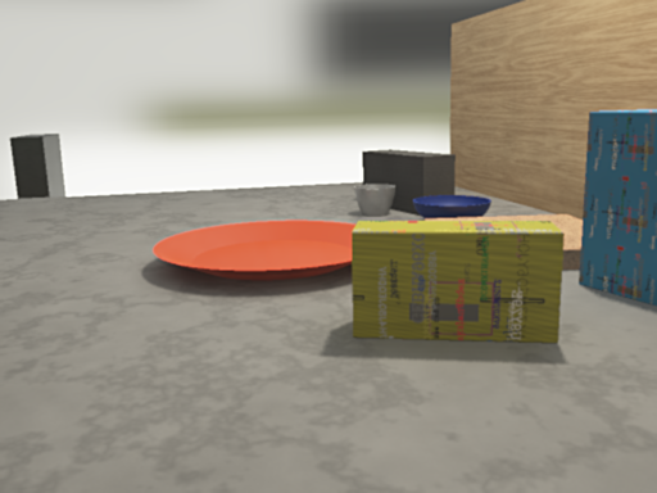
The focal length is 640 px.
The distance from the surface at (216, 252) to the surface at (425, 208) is 28.8 centimeters.
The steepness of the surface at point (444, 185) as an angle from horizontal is 90°.
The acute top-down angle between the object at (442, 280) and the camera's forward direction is 82°.
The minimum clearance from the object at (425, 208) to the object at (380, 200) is 6.2 centimeters.
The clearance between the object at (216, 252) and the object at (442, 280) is 8.6 centimeters.
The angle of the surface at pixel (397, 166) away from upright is 0°.
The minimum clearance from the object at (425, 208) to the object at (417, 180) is 3.1 centimeters.
